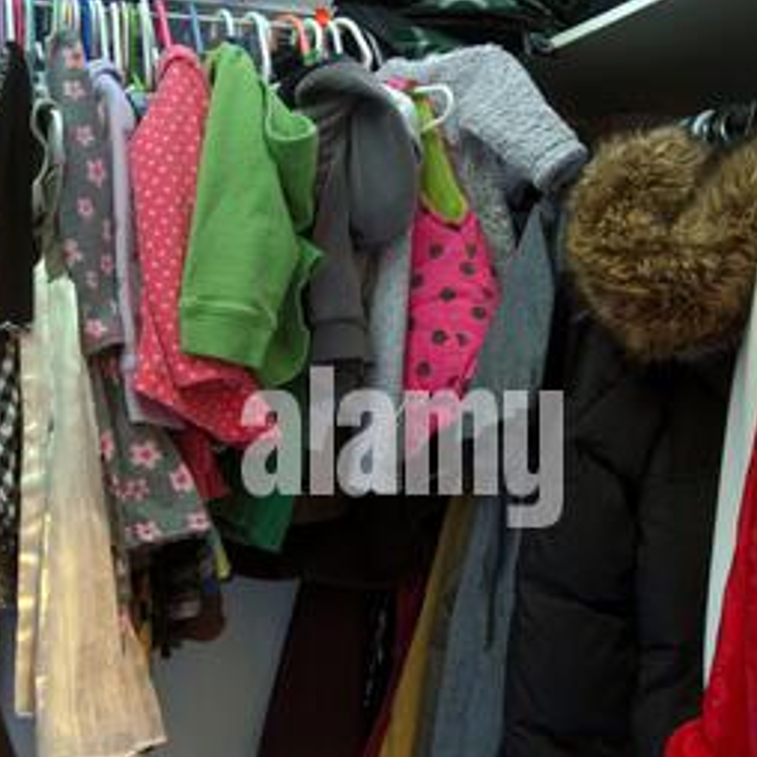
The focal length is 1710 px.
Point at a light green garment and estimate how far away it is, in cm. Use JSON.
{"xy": [251, 227], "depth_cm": 165.6}
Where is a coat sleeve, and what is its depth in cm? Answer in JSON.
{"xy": [579, 746], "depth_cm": 163.1}
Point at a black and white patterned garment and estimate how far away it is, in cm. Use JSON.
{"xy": [4, 448], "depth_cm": 165.4}
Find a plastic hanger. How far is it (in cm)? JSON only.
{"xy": [147, 40], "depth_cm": 183.3}
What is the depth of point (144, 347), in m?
1.675
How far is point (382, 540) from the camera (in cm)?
197.1
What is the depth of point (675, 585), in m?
1.580
